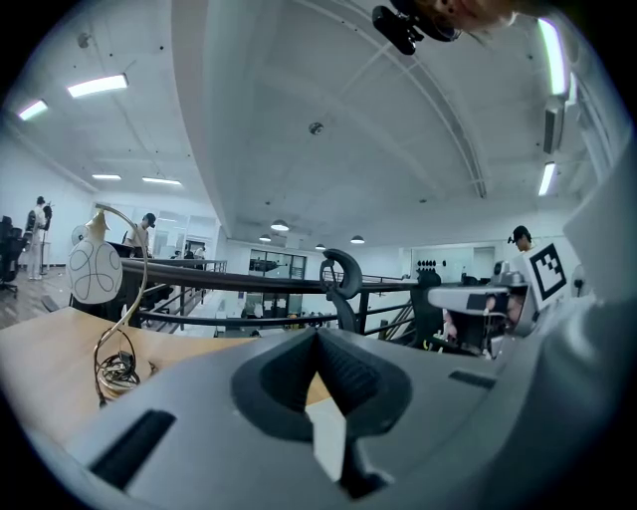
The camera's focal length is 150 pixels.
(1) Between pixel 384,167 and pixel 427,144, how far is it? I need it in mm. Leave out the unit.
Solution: 1048
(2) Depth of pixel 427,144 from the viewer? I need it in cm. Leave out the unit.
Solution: 219
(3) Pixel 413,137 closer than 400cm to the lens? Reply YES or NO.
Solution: YES
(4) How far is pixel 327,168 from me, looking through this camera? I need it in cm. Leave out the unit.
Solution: 317
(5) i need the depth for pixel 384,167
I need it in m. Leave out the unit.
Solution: 2.98
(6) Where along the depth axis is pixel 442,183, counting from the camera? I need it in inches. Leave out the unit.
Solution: 123
